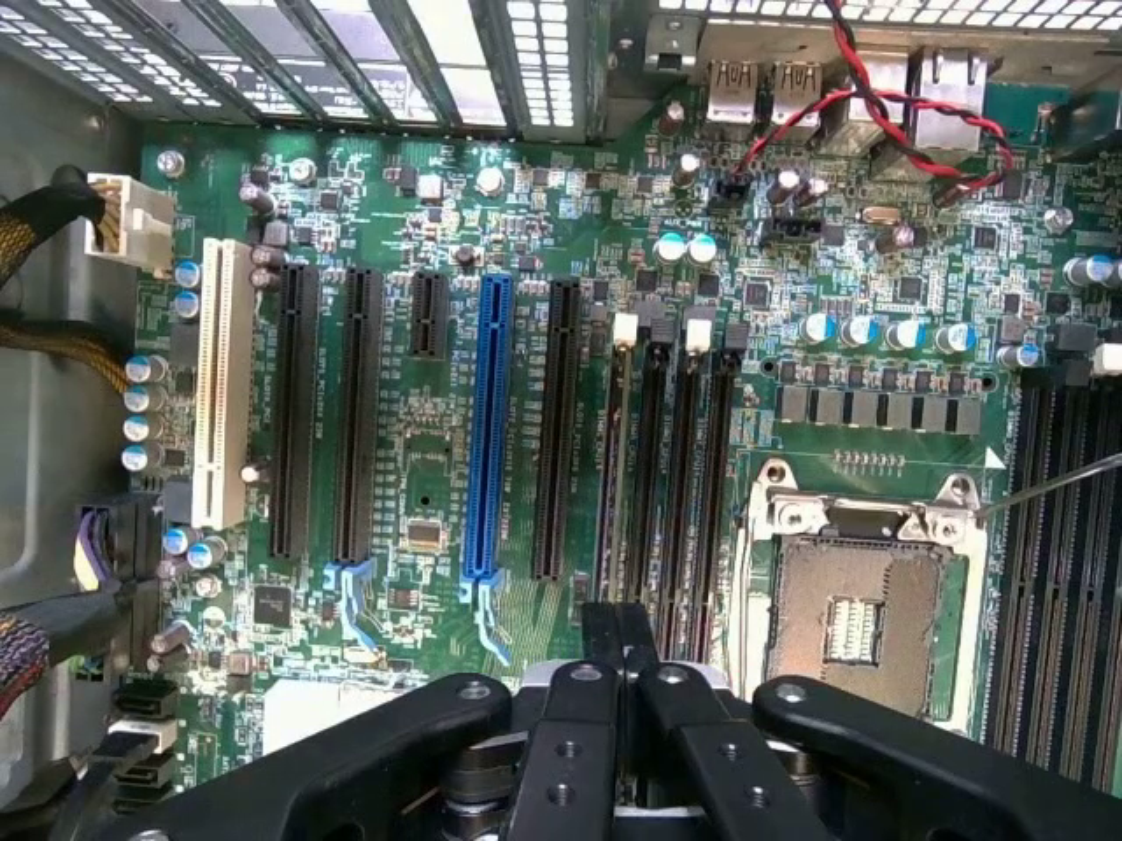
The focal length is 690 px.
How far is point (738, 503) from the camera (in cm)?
21.3
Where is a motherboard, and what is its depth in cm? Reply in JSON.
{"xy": [554, 377], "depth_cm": 20.8}
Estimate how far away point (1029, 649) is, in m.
0.211
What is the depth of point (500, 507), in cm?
21.5
